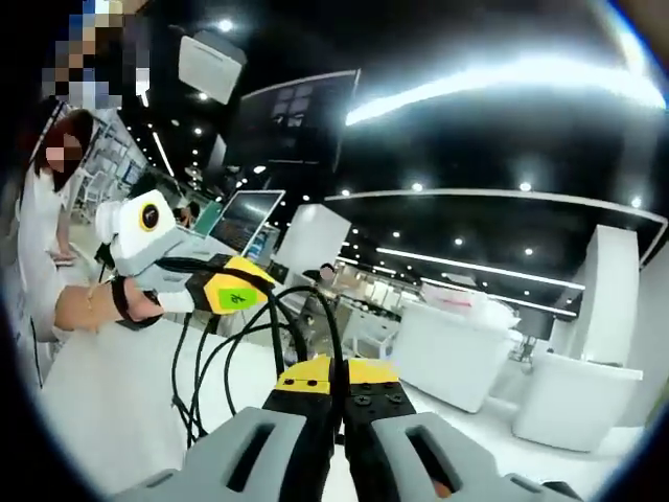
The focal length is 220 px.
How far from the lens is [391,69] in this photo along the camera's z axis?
1.552 metres

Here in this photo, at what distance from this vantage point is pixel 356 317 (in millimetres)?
2984

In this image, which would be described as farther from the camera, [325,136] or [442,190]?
[442,190]

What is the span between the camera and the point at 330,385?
7.7 centimetres

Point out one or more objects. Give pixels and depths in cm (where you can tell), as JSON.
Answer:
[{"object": "cable", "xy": [333, 325]}, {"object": "laptop", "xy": [247, 218], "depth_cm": 65.2}]

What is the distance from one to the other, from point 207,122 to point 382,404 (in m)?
4.727

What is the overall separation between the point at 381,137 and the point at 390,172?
721 millimetres

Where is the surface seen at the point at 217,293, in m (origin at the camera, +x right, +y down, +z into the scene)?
(-0.092, 0.030, 0.138)

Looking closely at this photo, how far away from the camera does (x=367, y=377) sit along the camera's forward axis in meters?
0.084

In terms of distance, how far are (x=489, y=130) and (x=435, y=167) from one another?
1079mm

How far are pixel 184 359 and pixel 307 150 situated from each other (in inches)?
24.27

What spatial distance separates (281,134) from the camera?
2.136 ft

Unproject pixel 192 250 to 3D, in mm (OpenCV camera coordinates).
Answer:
(-155, -1, 185)

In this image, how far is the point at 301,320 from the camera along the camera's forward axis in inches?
19.47

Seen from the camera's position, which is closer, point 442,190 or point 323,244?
point 442,190

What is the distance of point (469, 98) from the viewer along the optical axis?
4.986ft

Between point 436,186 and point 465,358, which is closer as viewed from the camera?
point 465,358

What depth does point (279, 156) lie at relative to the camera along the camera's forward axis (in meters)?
0.657
